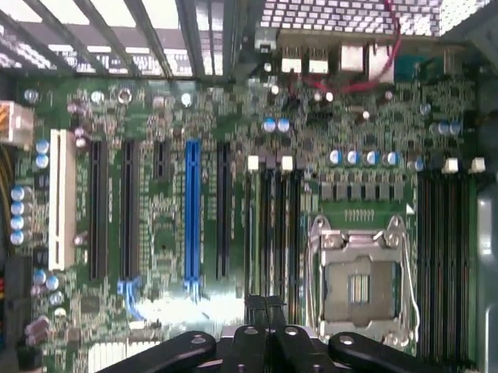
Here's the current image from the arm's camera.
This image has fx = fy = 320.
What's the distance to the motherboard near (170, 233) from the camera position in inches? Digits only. 8
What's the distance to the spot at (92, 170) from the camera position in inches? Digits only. 8
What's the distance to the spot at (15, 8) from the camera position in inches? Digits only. 5
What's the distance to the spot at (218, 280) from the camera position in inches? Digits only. 8
